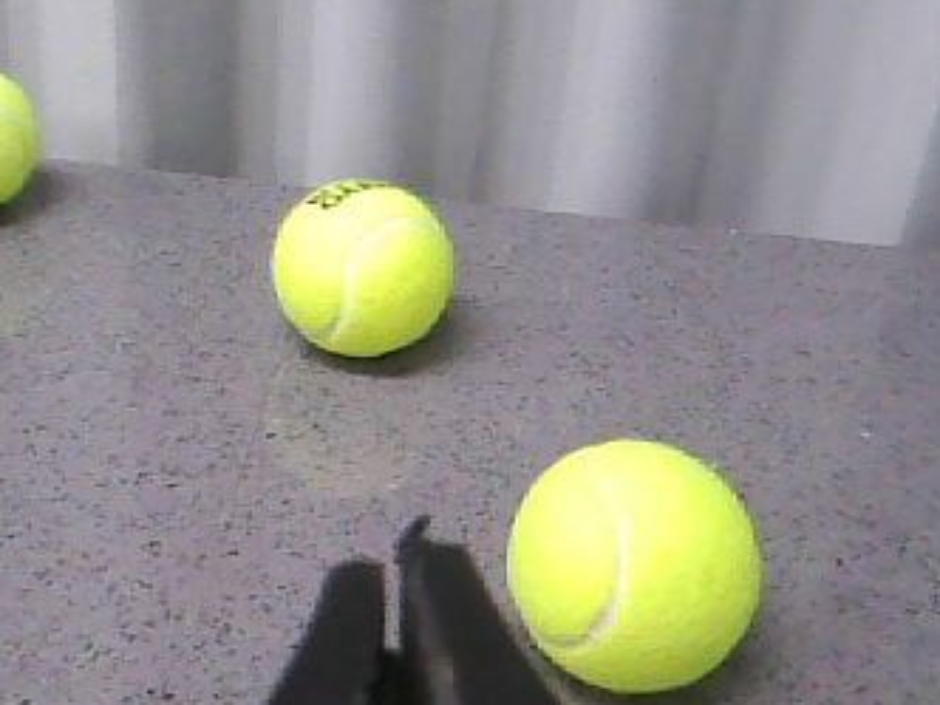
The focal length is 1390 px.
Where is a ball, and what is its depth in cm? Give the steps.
Position in the image: (632, 562)
Edges: (518, 509), (749, 624)
Span in the image = √((749 − 518)² + (624 − 509)²) = 258 px
Physical span ≈ 6.6 cm
Depth = focal length × physical span / span in the image = 1390 × 6.6 / 258 = 35.6 cm
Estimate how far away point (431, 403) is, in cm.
50.6
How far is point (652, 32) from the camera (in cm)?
64.5
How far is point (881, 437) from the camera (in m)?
0.506
